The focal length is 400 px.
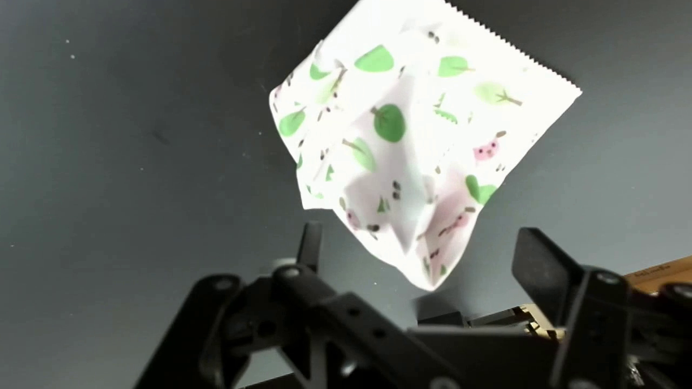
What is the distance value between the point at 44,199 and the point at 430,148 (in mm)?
244

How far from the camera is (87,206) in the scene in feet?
0.833

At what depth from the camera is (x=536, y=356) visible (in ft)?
0.289

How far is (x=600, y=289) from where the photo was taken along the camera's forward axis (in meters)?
0.111

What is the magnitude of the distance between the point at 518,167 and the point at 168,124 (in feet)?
0.675

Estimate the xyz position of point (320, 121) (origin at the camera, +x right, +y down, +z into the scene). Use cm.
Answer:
(-1.3, -3.6, 18.8)

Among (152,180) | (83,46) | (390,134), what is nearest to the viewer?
(390,134)

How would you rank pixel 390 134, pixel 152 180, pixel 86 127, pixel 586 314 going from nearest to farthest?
1. pixel 586 314
2. pixel 390 134
3. pixel 86 127
4. pixel 152 180

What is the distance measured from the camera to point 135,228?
0.274 metres

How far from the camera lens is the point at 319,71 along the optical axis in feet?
0.563

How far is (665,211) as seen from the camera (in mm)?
292

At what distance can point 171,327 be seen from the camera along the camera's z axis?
94 mm

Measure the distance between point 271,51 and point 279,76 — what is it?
0.045 ft

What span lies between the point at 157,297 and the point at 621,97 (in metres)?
0.370

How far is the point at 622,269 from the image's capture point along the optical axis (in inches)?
13.81

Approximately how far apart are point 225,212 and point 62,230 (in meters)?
0.114

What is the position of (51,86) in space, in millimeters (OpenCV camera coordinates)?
(-141, -53, 189)

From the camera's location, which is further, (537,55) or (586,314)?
(537,55)

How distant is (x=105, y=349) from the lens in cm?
43.0

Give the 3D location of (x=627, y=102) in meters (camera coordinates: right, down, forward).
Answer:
(0.152, -0.051, 0.216)

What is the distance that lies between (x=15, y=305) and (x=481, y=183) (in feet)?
1.312

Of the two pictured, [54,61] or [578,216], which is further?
[578,216]
